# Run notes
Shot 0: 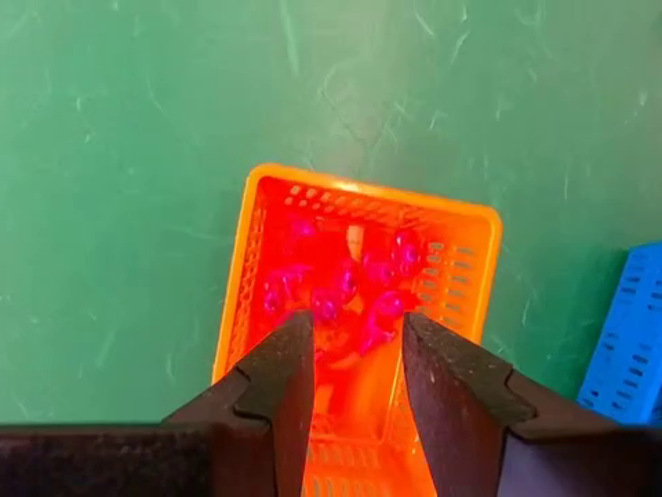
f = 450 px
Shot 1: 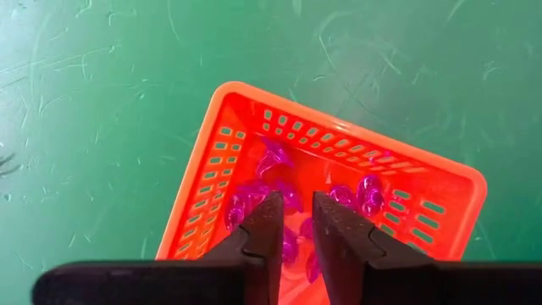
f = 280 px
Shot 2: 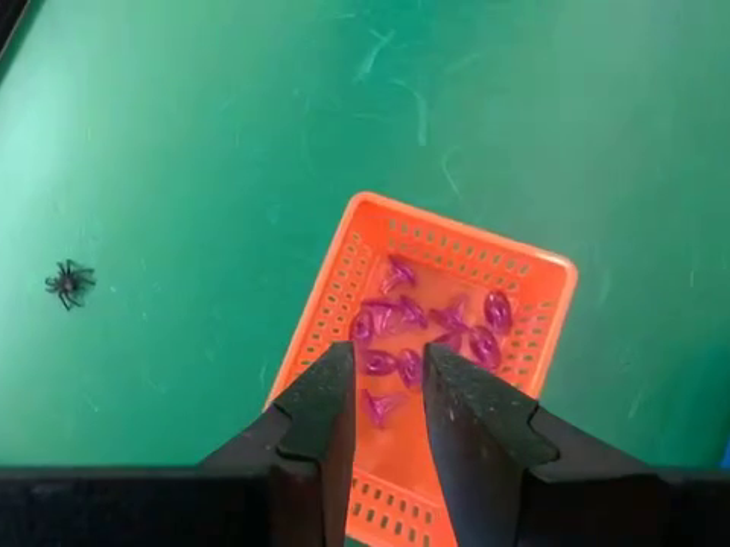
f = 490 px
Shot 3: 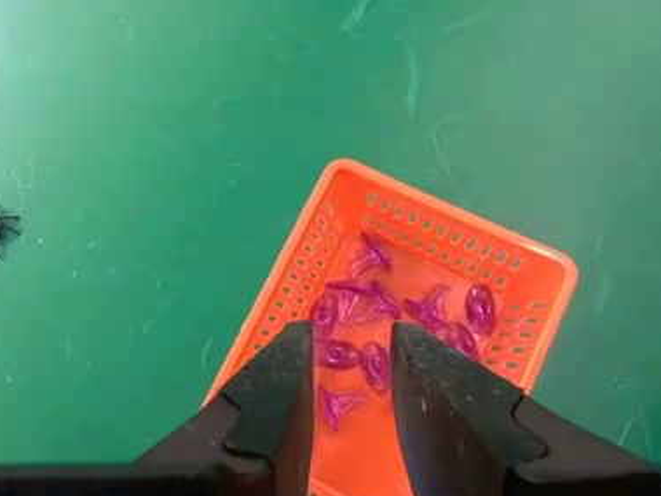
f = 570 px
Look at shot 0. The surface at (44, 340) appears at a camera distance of 22 centimeters.
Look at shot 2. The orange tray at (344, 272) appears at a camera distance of 26 centimeters.
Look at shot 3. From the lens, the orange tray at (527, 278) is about 25 centimeters away.
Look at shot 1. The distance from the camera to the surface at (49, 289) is 4 centimeters.
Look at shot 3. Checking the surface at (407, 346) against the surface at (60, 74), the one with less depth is the surface at (407, 346).
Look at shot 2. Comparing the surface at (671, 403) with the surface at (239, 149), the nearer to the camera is the surface at (671, 403).
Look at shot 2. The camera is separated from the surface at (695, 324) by 27 centimeters.
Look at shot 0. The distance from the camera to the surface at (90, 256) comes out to 22 centimeters.
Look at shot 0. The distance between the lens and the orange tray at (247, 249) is 19 centimeters.
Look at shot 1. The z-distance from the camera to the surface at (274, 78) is 16 centimeters.
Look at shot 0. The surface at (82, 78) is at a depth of 21 centimeters.
